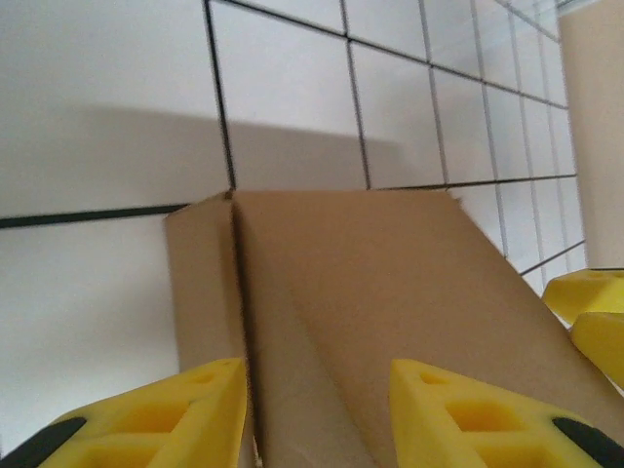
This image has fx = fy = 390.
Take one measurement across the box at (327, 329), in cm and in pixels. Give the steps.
True size ≈ 17.4 cm
Edges: (177, 331), (562, 328)
Size in pixels = √((562 − 177)² + (331 − 328)²) = 385 px
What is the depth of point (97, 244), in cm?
14.3
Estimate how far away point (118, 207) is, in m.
0.149
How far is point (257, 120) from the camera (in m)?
0.195
